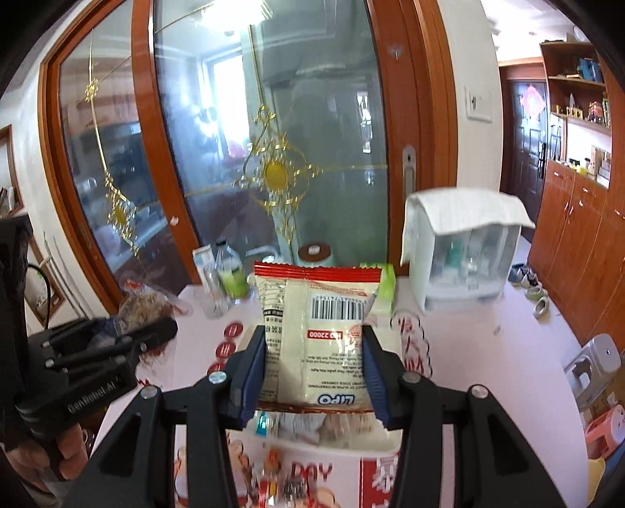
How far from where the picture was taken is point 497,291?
0.47 m

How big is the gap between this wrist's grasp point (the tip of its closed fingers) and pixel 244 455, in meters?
0.38

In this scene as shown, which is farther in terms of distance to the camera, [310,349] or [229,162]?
[229,162]

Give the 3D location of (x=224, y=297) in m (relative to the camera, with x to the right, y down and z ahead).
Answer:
(-0.267, 0.086, 0.682)

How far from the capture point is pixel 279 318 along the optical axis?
0.367ft

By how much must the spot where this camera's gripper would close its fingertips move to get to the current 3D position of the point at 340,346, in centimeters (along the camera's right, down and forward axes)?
(1.2, -0.1, -2.3)

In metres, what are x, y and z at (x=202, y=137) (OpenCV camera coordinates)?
(-0.306, -0.362, 0.534)

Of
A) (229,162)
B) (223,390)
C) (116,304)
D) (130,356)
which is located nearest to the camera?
(223,390)

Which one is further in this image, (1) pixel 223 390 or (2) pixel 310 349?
(2) pixel 310 349

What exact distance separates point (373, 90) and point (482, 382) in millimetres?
709

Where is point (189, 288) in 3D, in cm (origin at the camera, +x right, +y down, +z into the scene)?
(-45.1, 7.3, 78.9)

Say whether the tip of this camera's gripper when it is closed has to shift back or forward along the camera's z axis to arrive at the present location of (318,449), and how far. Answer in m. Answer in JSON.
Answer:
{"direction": "forward", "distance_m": 0.139}

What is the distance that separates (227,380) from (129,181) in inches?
37.19

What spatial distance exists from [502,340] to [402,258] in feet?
1.16

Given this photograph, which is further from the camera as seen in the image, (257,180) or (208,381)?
(257,180)

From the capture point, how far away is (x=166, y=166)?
1.856ft

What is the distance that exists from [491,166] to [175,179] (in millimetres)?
907

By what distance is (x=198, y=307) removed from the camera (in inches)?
27.45

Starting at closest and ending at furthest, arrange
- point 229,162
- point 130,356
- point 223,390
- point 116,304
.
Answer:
point 223,390, point 130,356, point 229,162, point 116,304

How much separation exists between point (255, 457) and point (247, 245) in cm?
58.2

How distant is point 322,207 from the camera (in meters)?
0.64

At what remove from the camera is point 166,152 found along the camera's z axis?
543 mm

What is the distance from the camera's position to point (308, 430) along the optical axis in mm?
328

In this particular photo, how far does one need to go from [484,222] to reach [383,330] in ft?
0.99

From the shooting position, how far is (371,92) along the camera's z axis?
1.482 ft

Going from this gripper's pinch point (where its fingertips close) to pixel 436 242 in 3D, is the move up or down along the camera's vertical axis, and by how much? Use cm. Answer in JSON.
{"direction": "up", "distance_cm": 9.0}

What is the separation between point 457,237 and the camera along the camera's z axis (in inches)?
17.59
